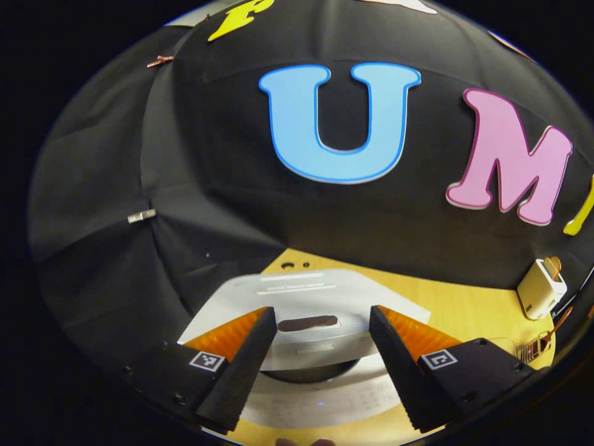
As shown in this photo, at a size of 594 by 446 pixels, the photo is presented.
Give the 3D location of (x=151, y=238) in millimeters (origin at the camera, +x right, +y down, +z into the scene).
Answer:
(-541, 61, 585)

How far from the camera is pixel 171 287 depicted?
640 mm

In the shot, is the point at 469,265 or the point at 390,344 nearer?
the point at 390,344

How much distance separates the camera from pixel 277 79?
0.329 m

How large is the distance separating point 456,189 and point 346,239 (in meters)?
0.337

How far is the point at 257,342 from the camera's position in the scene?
0.343 ft

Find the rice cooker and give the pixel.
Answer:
(315,334)

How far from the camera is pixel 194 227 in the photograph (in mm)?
682

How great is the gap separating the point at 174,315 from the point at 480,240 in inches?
43.73

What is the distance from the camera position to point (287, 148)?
0.427 meters

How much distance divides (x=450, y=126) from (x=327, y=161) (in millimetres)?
278

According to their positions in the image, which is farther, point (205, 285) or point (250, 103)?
point (205, 285)

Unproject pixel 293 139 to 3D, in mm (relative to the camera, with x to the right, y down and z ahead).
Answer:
(-12, -211, 408)

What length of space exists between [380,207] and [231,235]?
0.536 m

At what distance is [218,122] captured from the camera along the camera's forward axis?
46.0 centimetres

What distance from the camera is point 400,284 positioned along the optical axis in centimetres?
52.9

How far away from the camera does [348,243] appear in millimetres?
561

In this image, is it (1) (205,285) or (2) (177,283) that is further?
(1) (205,285)
